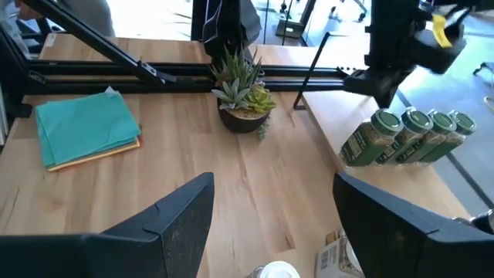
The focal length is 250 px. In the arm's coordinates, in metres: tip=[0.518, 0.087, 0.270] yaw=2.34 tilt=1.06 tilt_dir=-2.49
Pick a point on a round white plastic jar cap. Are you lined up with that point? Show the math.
Round white plastic jar cap: pixel (279, 267)
Where the gripper would land if lowered vertically: below the picture
Error right in the picture: about 0.052 m
Error up in the picture: about 0.005 m
Picture right, in the arm's axes = (cos(yaw), sin(yaw)) = (cos(2.34), sin(2.34)) = (-0.696, 0.718)
Picture up, in the arm's axes = (-sin(yaw), cos(yaw)) = (-0.718, -0.696)
Move = error right * picture right + error up * picture up = 0.052 * (-0.696, 0.718) + 0.005 * (-0.718, -0.696) = (-0.040, 0.034) m
Goal = tip + move = (0.518, 0.087) + (-0.040, 0.034) = (0.478, 0.121) m
Length of the move = sqrt((-0.040)^2 + 0.034^2) = 0.052 m
Lined up (within 0.02 m)? 0.052 >= 0.02, so no
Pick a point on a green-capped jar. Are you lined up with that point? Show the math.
Green-capped jar: pixel (369, 140)
Where the gripper would land if lowered vertically: below the picture
Error right in the picture: about 0.208 m
Error up in the picture: about 0.191 m
Picture right, in the arm's axes = (cos(yaw), sin(yaw)) = (cos(2.34), sin(2.34)) = (-0.696, 0.718)
Picture up, in the arm's axes = (-sin(yaw), cos(yaw)) = (-0.718, -0.696)
Move = error right * picture right + error up * picture up = 0.208 * (-0.696, 0.718) + 0.191 * (-0.718, -0.696) = (-0.282, 0.016) m
Goal = tip + move = (0.518, 0.087) + (-0.282, 0.016) = (0.236, 0.103) m
Length of the move = sqrt((-0.282)^2 + 0.016^2) = 0.282 m
Lined up (within 0.02 m)? 0.282 >= 0.02, so no
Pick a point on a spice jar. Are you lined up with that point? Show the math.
Spice jar: pixel (417, 122)
Where the gripper would land if lowered vertically: below the picture
Error right in the picture: about 0.270 m
Error up in the picture: about 0.204 m
Picture right, in the arm's axes = (cos(yaw), sin(yaw)) = (cos(2.34), sin(2.34)) = (-0.696, 0.718)
Picture up, in the arm's axes = (-sin(yaw), cos(yaw)) = (-0.718, -0.696)
Move = error right * picture right + error up * picture up = 0.270 * (-0.696, 0.718) + 0.204 * (-0.718, -0.696) = (-0.334, 0.052) m
Goal = tip + move = (0.518, 0.087) + (-0.334, 0.052) = (0.184, 0.139) m
Length of the move = sqrt((-0.334)^2 + 0.052^2) = 0.338 m
Lined up (within 0.02 m)? 0.338 >= 0.02, so no
